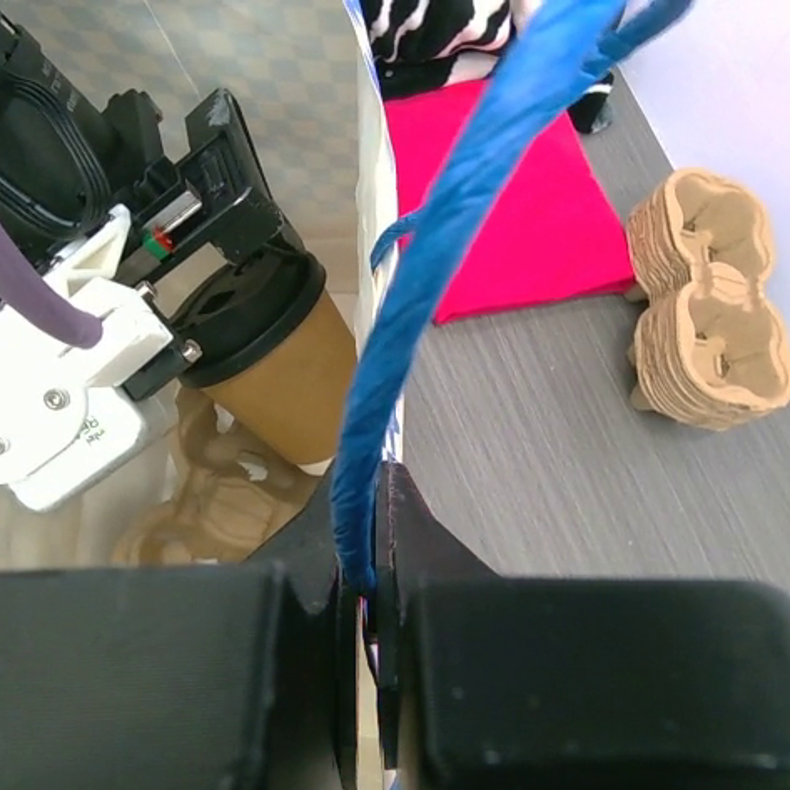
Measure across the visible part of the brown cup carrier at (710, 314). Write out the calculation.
Physical size ~ 21.9 cm
Edge pixels: (707, 172), (714, 429)
Size in the image = sqrt((714 - 707)**2 + (429 - 172)**2) = 257 px
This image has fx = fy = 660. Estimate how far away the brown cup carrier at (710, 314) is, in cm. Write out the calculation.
Depth = focal length * physical size / size in the image = 660 * 21.9 / 257 = 56.2 cm
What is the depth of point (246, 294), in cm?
28.7
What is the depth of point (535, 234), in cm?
56.0
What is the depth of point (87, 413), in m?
0.157
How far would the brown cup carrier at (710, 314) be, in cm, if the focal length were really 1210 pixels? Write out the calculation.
Depth = focal length * physical size / size in the image = 1210 * 21.9 / 257 = 103.1 cm
